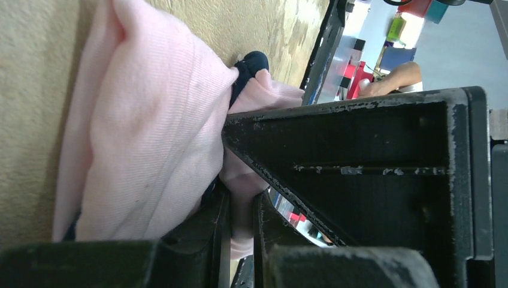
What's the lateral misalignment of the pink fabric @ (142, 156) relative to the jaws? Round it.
Left by 2cm
